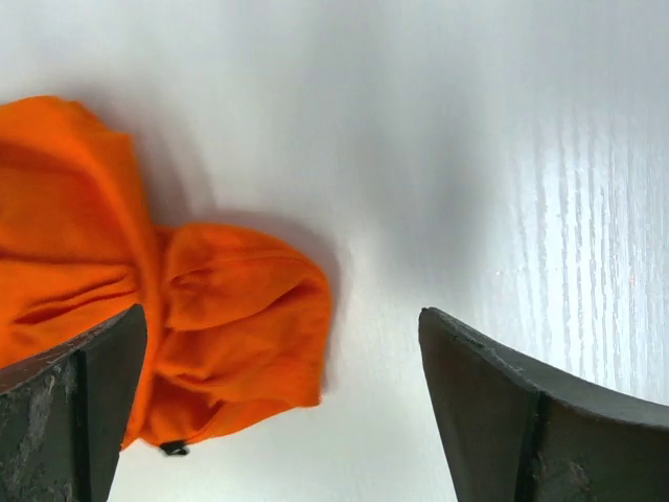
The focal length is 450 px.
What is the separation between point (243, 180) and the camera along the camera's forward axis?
0.210m

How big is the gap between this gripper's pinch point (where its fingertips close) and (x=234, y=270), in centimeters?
6.4

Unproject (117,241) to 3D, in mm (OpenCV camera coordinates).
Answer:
(-101, -5, 203)

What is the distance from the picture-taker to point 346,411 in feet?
0.737

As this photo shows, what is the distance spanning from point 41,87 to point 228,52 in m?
0.112

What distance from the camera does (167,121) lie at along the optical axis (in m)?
0.213

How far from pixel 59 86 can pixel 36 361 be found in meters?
0.189

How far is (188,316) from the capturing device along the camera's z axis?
0.204 meters

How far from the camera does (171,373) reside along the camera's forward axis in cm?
21.4

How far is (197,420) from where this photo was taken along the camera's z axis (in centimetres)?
22.7

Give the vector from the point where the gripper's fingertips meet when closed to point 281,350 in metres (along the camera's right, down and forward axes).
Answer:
(-0.008, 0.026, 0.064)

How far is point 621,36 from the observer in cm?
16.4

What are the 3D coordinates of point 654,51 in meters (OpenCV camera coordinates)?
(0.109, -0.068, 0.163)

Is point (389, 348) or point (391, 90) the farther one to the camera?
point (389, 348)

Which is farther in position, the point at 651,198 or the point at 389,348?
the point at 389,348

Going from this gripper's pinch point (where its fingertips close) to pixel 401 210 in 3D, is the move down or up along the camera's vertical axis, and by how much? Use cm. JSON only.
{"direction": "up", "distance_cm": 3.9}

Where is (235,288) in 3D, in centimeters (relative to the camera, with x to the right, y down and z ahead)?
(-4.5, 1.7, 20.3)

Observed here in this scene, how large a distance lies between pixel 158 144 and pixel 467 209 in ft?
0.486

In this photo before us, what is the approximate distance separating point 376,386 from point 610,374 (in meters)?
0.096

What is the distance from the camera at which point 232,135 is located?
0.206 meters

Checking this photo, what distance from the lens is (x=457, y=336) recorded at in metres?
0.119

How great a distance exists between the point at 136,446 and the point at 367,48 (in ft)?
0.841

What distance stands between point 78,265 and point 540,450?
0.647 feet

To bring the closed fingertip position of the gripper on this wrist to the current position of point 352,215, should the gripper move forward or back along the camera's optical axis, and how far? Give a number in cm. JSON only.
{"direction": "forward", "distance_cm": 5.3}
